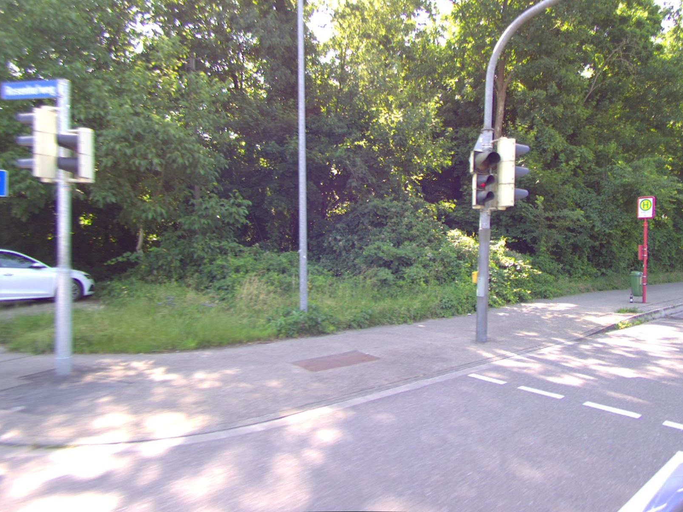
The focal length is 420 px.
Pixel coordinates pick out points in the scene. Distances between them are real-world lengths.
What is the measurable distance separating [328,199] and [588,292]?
11.6 m

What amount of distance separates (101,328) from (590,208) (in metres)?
18.1

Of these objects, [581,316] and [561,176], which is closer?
[581,316]

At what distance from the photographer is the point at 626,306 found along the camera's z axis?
36.0 feet

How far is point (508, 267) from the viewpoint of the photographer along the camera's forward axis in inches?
534

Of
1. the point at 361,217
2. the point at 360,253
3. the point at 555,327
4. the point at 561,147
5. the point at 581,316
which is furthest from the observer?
the point at 561,147

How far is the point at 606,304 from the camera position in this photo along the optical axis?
460 inches

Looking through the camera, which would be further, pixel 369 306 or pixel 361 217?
pixel 361 217

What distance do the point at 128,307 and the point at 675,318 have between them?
42.1 feet

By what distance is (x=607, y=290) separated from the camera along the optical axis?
15.8 metres

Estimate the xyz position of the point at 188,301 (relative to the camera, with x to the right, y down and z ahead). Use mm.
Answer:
(-3351, 958, 9413)

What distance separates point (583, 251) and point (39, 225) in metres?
21.2

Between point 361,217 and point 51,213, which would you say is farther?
point 51,213

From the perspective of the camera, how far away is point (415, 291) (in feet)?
36.5

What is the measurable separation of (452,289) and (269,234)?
817cm

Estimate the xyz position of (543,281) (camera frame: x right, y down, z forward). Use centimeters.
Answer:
(700, 85, 1445)

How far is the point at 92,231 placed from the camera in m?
18.1

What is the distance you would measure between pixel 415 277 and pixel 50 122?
8258mm

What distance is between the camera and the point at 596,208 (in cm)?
1749

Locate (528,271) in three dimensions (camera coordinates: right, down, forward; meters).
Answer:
(5.85, 0.47, 13.05)

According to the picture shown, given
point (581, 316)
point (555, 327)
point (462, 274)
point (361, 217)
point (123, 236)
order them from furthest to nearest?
1. point (123, 236)
2. point (361, 217)
3. point (462, 274)
4. point (581, 316)
5. point (555, 327)

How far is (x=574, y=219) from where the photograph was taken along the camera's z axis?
1755 cm

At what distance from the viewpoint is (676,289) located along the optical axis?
16338 millimetres
